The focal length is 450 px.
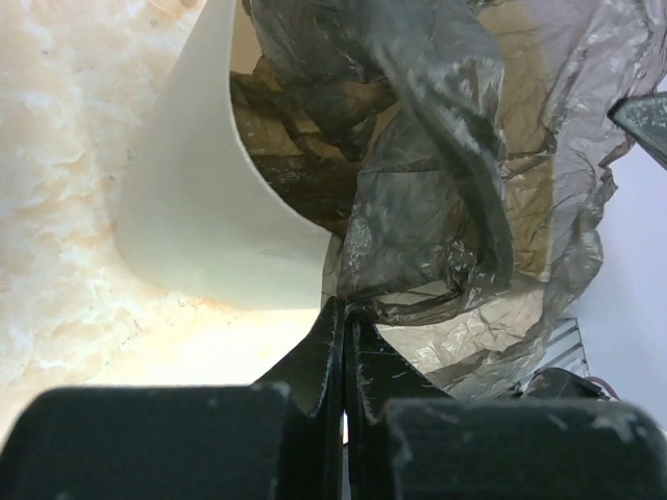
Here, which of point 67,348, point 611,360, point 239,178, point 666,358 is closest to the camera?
point 239,178

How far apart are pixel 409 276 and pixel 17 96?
0.365 metres

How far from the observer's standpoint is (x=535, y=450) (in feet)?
0.099

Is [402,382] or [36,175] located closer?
[402,382]

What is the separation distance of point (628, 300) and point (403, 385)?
0.778m

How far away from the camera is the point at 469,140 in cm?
11.2

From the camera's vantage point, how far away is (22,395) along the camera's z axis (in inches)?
12.46

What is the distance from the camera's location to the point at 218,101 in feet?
0.503

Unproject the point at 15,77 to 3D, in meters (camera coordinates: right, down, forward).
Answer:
(-0.243, -0.132, 0.347)

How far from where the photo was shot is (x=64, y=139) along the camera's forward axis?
0.360 meters

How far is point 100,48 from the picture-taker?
1.272 ft

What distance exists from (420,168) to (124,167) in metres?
0.333

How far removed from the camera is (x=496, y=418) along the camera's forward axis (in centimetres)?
3.2

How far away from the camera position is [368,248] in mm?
123

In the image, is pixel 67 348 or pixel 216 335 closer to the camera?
pixel 67 348

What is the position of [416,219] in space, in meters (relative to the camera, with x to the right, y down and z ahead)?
(0.023, -0.008, 0.123)

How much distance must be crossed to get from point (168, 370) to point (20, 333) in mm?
108

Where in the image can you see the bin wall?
[199,219]

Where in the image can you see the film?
(439, 177)
